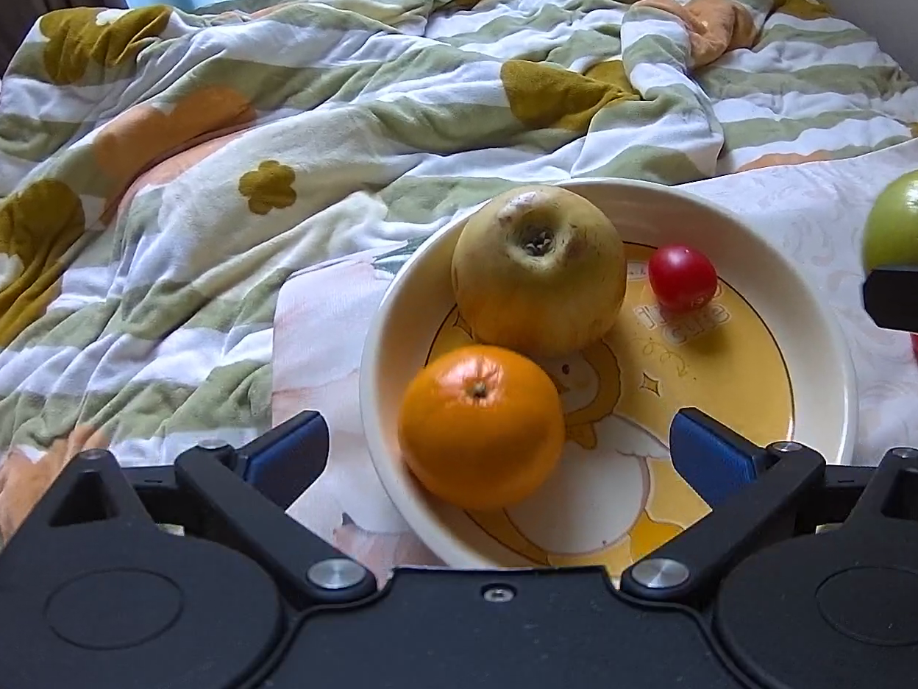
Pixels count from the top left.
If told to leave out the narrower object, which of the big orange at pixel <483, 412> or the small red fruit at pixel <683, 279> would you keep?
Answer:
The big orange
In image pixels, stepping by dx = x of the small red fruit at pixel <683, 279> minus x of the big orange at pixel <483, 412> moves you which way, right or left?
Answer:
Right
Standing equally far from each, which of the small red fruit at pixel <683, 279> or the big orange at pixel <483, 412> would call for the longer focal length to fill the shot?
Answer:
The small red fruit
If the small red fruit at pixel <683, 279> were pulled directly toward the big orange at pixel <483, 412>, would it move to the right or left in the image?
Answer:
Left
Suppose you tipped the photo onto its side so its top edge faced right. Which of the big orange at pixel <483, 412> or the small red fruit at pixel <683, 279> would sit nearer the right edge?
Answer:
The small red fruit
